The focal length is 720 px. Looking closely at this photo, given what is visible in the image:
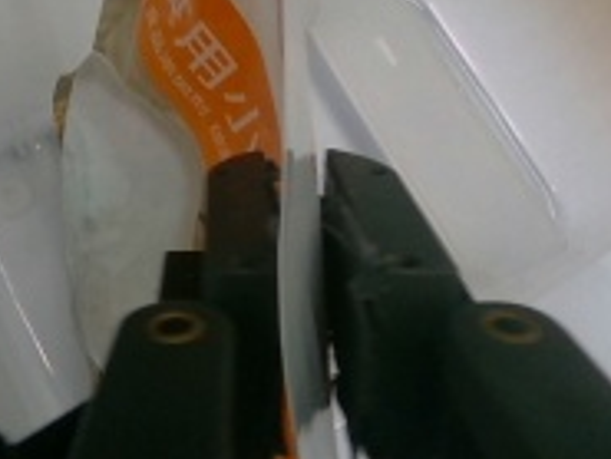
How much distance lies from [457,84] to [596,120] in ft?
0.19

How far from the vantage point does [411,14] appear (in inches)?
12.00

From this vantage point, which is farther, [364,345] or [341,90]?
[341,90]

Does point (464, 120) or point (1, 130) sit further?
point (464, 120)

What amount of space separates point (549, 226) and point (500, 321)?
24.0cm

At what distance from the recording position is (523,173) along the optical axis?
302 millimetres

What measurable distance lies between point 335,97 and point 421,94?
3.6cm

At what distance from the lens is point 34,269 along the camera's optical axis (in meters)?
0.24

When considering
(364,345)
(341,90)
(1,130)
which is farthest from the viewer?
(341,90)

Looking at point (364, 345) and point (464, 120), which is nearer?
point (364, 345)

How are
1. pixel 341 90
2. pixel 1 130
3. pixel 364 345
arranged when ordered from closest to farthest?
1. pixel 364 345
2. pixel 1 130
3. pixel 341 90

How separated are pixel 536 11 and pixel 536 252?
94 mm

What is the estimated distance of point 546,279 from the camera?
0.29 m

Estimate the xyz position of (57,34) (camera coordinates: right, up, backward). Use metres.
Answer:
(-0.076, 0.059, -0.209)

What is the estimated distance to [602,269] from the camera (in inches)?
11.95

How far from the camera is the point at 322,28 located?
291 mm

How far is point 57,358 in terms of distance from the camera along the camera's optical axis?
238 millimetres

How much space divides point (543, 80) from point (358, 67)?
7.1 cm

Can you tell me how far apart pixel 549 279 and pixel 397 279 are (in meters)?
0.23

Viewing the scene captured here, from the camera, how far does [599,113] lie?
0.884ft

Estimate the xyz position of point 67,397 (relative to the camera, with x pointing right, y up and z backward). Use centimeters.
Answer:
(-7.9, -5.6, -23.6)

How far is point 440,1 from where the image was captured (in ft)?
1.00

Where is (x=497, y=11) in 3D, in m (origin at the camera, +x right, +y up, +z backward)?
(0.075, 0.086, -0.285)
